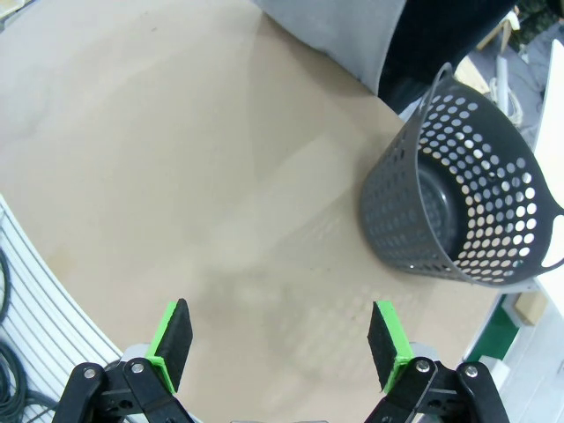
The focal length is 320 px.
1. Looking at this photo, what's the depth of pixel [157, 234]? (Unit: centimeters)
about 42.8cm
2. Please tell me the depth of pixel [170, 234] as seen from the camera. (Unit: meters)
about 0.431m
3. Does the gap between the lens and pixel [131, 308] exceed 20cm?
yes
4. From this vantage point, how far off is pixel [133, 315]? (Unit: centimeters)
about 39.9cm
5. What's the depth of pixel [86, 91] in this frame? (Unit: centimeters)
about 44.8cm
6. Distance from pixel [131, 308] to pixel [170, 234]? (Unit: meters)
about 0.119m
